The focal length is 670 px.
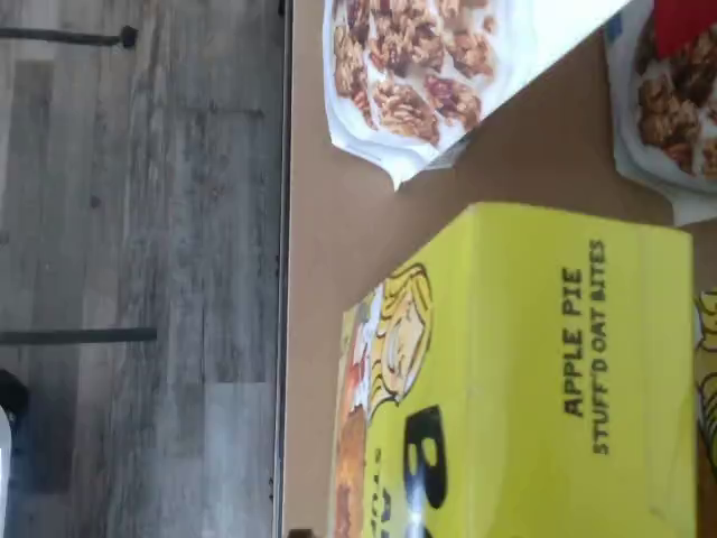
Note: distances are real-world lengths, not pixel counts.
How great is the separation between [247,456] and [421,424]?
84.6 cm

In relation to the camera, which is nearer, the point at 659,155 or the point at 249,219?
the point at 659,155

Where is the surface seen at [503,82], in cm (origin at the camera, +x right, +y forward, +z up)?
(3.8, 19.2, 5.6)

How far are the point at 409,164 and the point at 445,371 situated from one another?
0.496 feet

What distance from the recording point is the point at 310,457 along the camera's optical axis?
26.3 centimetres

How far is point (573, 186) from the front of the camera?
30.3 cm

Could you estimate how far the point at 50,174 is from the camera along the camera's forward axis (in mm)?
993

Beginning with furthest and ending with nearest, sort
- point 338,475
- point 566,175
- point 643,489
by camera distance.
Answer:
point 566,175 → point 338,475 → point 643,489

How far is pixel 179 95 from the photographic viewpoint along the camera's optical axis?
1.04m

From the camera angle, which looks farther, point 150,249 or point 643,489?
point 150,249

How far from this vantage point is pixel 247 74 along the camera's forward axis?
1.07m

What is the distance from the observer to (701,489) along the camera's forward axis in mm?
207

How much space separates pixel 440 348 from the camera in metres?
0.14

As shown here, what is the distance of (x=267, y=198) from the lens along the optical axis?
40.41 inches

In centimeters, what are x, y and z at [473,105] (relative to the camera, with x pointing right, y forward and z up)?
(3.3, 21.1, 5.4)

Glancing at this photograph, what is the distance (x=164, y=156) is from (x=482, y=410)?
0.98 m

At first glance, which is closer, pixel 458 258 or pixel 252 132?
pixel 458 258

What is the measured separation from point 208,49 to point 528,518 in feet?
3.50

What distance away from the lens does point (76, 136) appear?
1010mm

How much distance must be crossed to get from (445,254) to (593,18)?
0.06 metres

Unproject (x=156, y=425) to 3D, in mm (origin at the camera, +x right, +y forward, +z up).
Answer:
(-292, 935, -198)

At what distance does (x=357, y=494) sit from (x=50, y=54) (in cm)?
104.9

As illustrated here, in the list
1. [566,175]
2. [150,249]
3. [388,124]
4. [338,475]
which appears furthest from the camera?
[150,249]
